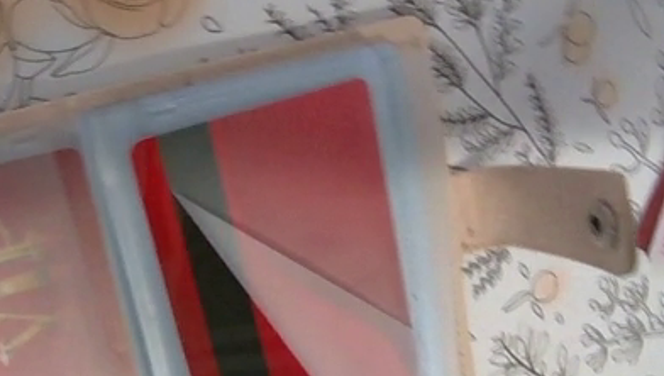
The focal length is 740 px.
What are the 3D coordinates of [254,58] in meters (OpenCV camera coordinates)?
(-0.017, -0.028, 0.158)

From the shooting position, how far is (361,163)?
16.3 cm

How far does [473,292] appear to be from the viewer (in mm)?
198

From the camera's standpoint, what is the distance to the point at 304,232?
159 millimetres

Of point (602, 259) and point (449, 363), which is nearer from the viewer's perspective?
point (602, 259)

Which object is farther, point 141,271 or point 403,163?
point 403,163

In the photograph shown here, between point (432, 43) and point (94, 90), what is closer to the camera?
point (94, 90)

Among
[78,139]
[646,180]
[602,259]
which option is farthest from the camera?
[646,180]

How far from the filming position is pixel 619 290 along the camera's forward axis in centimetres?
22.4

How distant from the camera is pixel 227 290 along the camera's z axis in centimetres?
15.3

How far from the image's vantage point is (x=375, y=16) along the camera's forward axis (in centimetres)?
17.1

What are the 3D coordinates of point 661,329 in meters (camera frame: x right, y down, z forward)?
(0.099, 0.043, 0.235)

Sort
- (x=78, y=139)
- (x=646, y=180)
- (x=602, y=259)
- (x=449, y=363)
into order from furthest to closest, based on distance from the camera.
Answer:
(x=646, y=180) → (x=449, y=363) → (x=602, y=259) → (x=78, y=139)

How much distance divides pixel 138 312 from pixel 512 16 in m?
0.117

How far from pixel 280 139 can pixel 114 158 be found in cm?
3.4

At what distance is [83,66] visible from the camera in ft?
0.464

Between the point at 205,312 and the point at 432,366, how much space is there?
61 mm

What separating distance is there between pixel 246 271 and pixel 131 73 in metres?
0.048

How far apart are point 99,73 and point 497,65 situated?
10.0 centimetres

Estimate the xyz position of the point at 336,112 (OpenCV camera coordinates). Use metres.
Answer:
(0.000, -0.016, 0.157)

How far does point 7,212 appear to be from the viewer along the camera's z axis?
0.441 feet

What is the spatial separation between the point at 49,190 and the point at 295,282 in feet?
0.182

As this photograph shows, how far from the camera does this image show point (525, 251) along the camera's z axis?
0.204m
